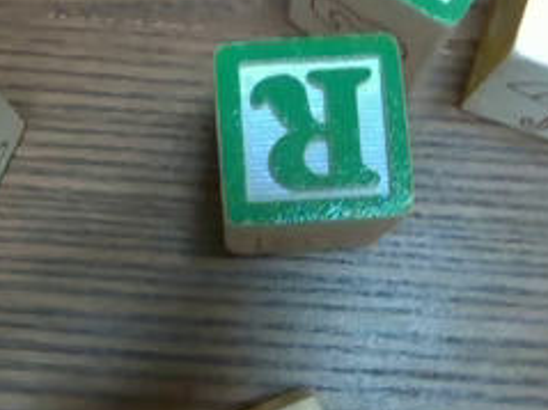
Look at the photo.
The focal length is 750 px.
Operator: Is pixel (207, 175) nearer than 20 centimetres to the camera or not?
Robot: yes
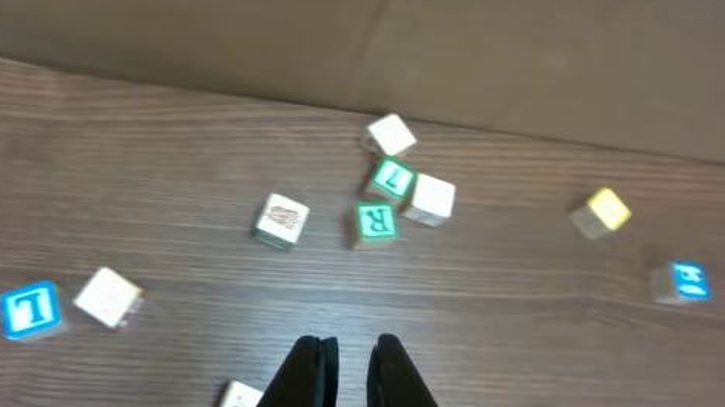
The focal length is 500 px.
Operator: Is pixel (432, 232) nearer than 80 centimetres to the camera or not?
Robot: yes
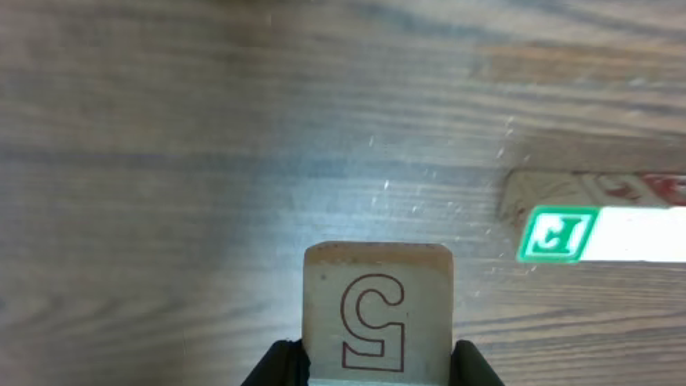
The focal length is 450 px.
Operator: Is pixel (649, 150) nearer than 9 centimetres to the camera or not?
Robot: no
